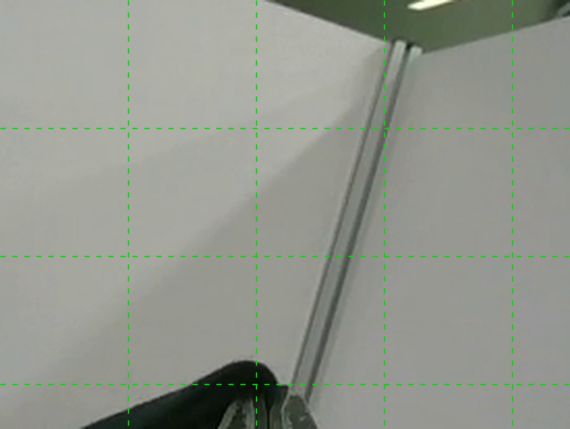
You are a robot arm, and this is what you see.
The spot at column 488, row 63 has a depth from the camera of 81.1cm.
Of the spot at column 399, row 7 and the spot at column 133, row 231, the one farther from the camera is the spot at column 399, row 7.
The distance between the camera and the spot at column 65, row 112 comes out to 85.0cm.
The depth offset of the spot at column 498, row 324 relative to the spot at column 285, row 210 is -25.3cm.
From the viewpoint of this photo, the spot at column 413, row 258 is 82.2cm away.
